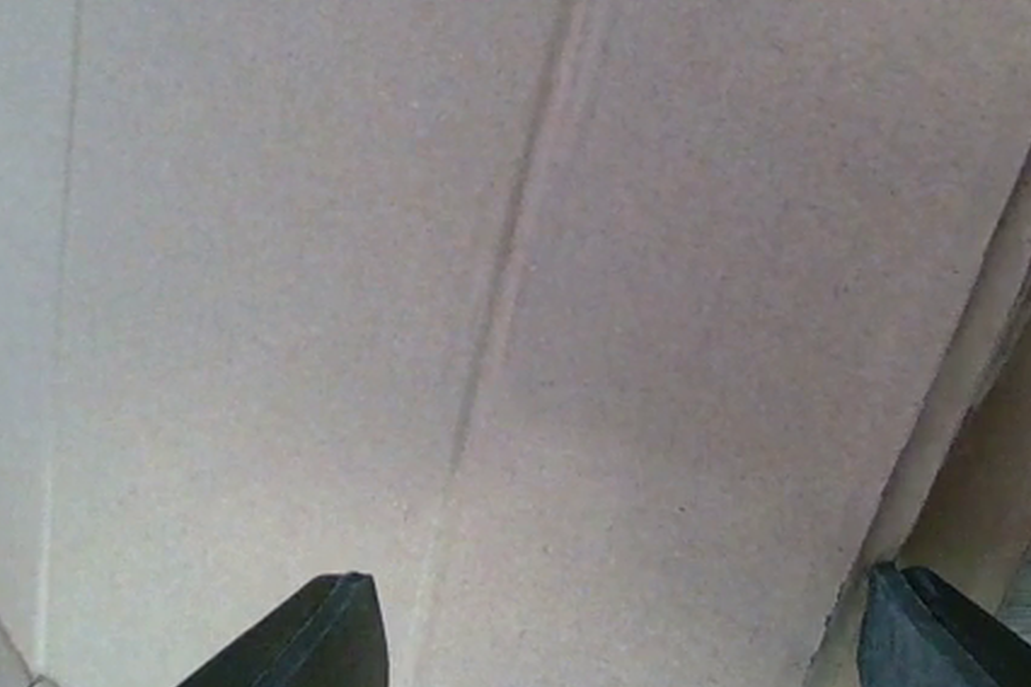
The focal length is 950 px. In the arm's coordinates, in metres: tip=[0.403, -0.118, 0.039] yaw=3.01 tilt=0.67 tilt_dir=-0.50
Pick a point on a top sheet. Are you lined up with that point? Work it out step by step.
Top sheet: at (320, 226)
Going straight down, the gripper lands at: (705, 566)
Gap right in the image ≈ -0.060 m
Gap up in the image ≈ 0.034 m
Image right, in the arm's axes = (cos(yaw), sin(yaw)) = (cos(3.01), sin(3.01)) = (-0.991, 0.131)
Image up, in the arm's axes = (-sin(yaw), cos(yaw)) = (-0.131, -0.991)
Move = gap right · image right + gap up · image up = -0.060 · (-0.991, 0.131) + 0.034 · (-0.131, -0.991) = (0.055, -0.042) m
Goal = tip + move = (0.403, -0.118) + (0.055, -0.042) = (0.458, -0.160) m
Length of the move = √(0.055² + (-0.042)²) = 0.069 m
Lined up (within 0.02 m)? 0.069 ≥ 0.02, so no
